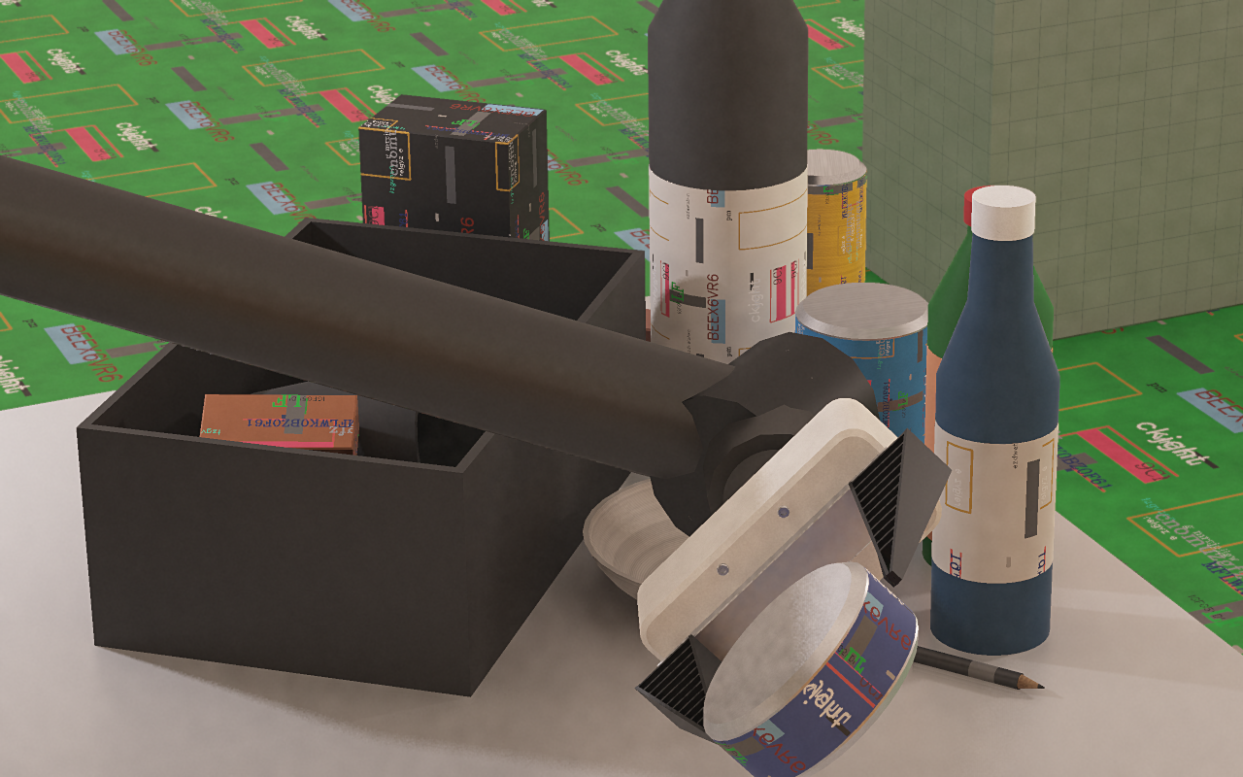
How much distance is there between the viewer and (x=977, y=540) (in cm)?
167.8

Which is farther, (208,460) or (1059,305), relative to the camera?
(1059,305)

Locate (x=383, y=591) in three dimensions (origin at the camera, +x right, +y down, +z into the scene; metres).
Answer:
(-0.115, 0.098, 1.660)

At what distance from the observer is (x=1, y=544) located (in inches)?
72.11

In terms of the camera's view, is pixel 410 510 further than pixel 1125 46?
No

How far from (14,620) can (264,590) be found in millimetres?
153

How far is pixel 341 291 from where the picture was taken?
1.46 m

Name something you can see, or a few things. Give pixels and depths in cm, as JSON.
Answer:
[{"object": "pen", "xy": [974, 669], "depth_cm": 167.5}]

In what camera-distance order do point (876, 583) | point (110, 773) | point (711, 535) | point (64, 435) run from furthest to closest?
point (64, 435) → point (110, 773) → point (711, 535) → point (876, 583)

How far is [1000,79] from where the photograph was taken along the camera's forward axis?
3813 mm

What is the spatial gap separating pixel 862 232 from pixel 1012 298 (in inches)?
13.41

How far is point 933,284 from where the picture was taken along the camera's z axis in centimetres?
402.9

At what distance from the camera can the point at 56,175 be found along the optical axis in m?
1.45

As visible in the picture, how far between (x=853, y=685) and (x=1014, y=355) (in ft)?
1.45

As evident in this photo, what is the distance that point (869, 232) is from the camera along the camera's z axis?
4.16 meters

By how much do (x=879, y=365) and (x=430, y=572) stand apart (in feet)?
0.97

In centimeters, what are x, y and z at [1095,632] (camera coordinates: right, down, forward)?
(23.8, 12.2, 172.2)

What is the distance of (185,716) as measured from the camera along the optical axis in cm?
165.5
